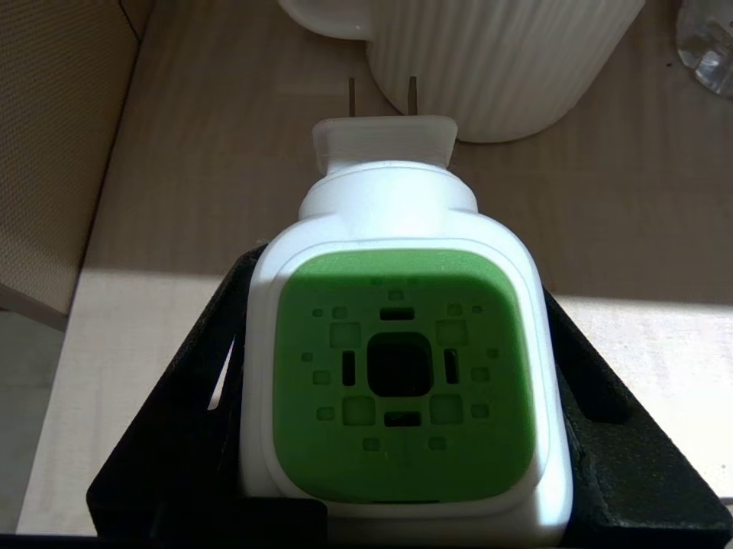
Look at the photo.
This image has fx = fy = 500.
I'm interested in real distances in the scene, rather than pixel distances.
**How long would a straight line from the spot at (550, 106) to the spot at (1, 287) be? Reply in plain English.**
My estimate is 19.1 cm.

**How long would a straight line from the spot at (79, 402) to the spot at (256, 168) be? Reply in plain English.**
My estimate is 10.5 cm.

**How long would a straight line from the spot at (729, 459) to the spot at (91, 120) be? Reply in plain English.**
My estimate is 24.7 cm.

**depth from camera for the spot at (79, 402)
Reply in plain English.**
The depth is 15.8 cm.

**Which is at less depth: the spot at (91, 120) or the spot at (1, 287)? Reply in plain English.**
The spot at (1, 287) is nearer the lens.

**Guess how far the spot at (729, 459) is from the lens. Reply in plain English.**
The spot at (729, 459) sits about 16.2 cm away.

